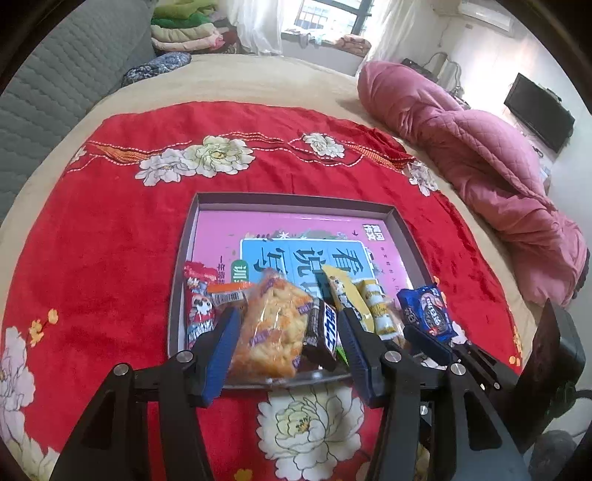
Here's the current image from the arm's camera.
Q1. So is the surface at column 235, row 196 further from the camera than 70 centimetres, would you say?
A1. nope

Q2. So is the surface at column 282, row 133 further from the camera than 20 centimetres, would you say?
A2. yep

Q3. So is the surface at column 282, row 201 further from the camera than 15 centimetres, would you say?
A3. yep

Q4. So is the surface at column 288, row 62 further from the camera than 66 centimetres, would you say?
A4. yep

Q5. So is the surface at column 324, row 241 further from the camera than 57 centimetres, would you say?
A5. nope

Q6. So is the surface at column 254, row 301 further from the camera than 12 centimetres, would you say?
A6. yep

